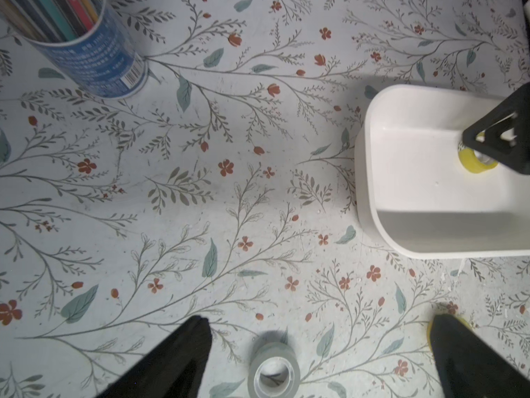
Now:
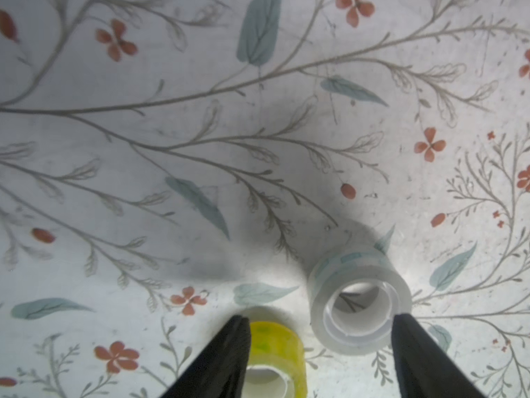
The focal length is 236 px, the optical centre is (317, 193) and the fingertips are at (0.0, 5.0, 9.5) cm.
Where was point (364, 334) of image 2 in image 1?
[280, 394]
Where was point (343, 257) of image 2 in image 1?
[262, 351]
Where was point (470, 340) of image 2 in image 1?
[357, 386]
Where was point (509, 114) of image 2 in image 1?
[322, 260]
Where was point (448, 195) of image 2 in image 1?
[309, 303]
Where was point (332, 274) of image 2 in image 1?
[256, 363]
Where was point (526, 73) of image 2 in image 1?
[322, 243]
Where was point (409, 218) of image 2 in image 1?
[293, 320]
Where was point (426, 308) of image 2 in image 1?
[321, 371]
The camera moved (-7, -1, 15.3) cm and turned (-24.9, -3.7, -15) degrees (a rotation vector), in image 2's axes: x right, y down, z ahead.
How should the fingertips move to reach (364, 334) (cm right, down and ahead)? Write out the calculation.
Match in image 1: (280, 394)
Lens distortion: small
With the camera's turn undone = (280, 394) rotated by (24.9, 3.7, 15) degrees = (273, 248)
Shift in x = 273 - 364 = -91 px
Pixels from centre = 273 - 317 = -44 px
Depth = (focal length * move right - pixels from centre * move ahead) / shift = (236 * (-7) - (-44) * 15.3) / (-91) = (-1652 - (-673.2)) / (-91) = -978.8 / (-91) = 10.8 cm
Right of the camera ~ 2.1 cm
Down from the camera ~ 6.1 cm
From the fingertips = (right, down, depth) - fingertips = (2.1, 6.1, 10.8) - (0.0, 5.0, 9.5) = (2.1, 1.1, 1.3) cm
Between the fingers? maybe
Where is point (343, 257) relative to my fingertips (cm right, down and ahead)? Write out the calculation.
Match in image 1: (262, 351)
Lens distortion: small
With the camera's turn undone = (262, 351) rotated by (24.9, 3.7, 15) degrees = (264, 216)
Shift in x = 264 - 343 = -79 px
Pixels from centre = 264 - 317 = -53 px
Depth = (focal length * move right - pixels from centre * move ahead) / shift = (236 * (-7) - (-53) * 15.3) / (-79) = (-1652 - (-810.9)) / (-79) = -841.1 / (-79) = 10.6 cm
Right of the camera ~ 1.2 cm
Down from the camera ~ 2.7 cm
From the fingertips = (right, down, depth) - fingertips = (1.2, 2.7, 10.6) - (0.0, 5.0, 9.5) = (1.2, -2.3, 1.1) cm
Between the fingers? no
